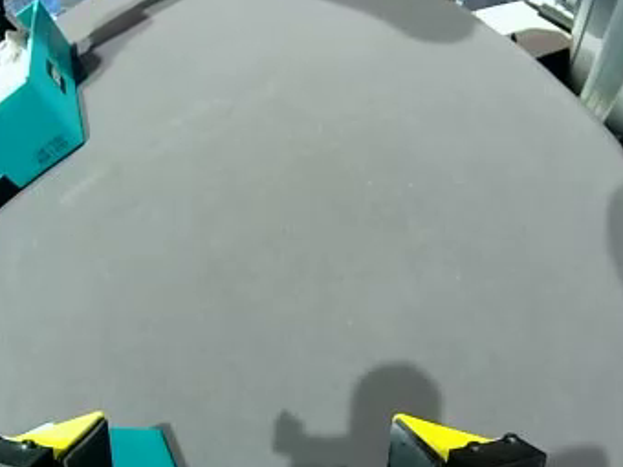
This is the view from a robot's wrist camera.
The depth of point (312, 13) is 53 centimetres.
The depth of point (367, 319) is 32 centimetres.
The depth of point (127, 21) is 62 centimetres.
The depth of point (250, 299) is 34 centimetres.
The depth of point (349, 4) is 54 centimetres.
